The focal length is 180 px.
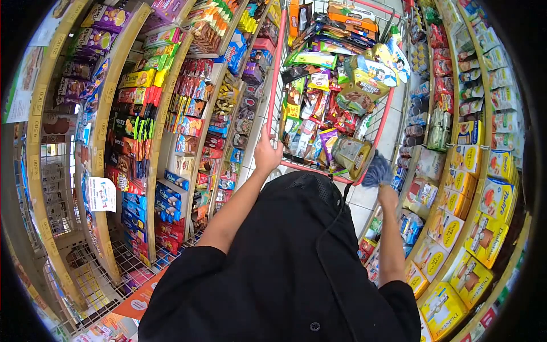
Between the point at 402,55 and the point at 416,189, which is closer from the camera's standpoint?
the point at 402,55

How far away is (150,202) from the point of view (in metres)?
0.514

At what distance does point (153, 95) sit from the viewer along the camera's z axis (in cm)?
39.8

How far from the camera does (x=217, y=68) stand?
2.141 ft

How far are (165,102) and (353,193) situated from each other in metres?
1.237

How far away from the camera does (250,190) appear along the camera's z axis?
43.3 cm

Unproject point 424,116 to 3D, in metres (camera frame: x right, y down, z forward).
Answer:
(0.926, -0.324, 0.690)

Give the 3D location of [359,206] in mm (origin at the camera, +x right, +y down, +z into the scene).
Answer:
(666, 254, 1141)

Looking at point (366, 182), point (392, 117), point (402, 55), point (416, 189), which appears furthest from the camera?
point (392, 117)

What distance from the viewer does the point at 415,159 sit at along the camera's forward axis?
721 millimetres

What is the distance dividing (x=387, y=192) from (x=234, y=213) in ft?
1.526

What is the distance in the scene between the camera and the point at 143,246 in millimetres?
533

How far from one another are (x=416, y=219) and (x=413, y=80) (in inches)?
38.22

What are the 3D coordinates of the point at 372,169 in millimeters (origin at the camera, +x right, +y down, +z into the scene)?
(400, -7, 586)

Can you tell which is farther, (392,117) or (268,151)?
(392,117)

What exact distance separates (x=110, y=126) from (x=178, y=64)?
13.26 inches

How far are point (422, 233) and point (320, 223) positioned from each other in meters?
0.647

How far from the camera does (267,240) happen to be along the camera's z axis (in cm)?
27.3

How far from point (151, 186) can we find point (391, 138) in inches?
56.67

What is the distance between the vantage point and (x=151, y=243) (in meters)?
0.533

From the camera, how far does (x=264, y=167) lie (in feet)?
1.608

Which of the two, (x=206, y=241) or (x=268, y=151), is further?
(x=268, y=151)

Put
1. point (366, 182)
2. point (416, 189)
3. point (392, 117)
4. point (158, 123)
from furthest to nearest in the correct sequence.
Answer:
point (392, 117) → point (416, 189) → point (366, 182) → point (158, 123)
